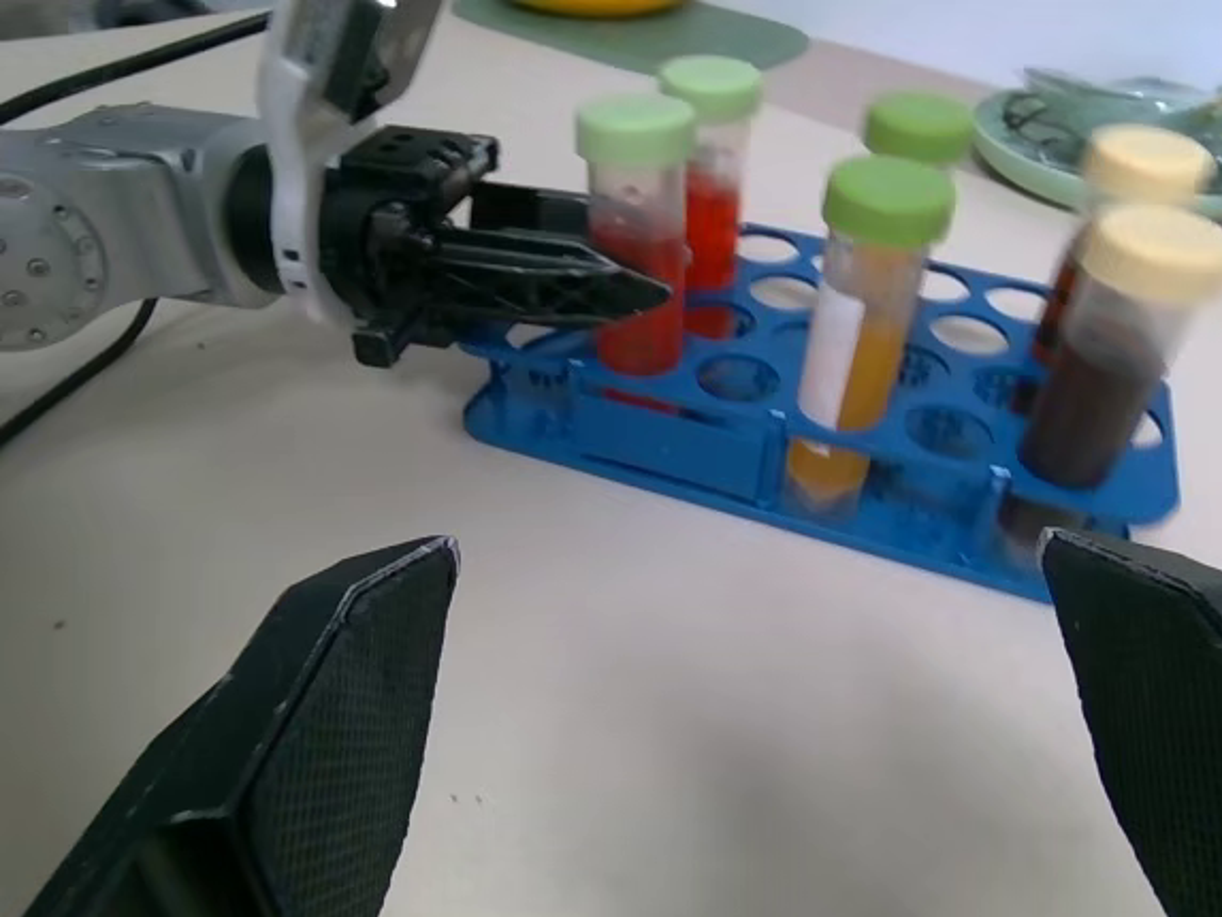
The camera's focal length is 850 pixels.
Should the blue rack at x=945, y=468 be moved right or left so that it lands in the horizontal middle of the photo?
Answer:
Left
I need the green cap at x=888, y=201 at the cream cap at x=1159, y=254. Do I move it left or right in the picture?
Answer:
Right
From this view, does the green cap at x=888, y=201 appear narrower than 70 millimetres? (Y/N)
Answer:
Y
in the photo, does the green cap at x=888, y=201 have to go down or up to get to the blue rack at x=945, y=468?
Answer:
Down
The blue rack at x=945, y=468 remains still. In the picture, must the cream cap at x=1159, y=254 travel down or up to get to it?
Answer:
Down
